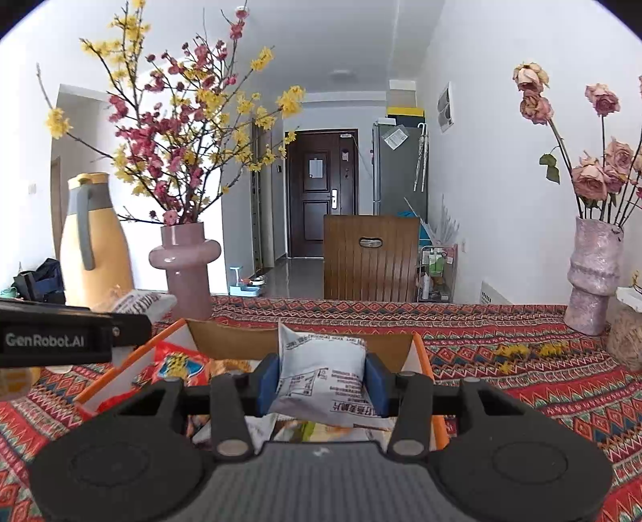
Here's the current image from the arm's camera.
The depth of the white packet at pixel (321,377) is 0.13 meters.
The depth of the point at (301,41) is 2.30 meters.
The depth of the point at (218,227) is 2.74 meters.
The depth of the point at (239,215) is 3.14 meters.
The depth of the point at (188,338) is 0.40 meters.
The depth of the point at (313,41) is 2.28 meters.
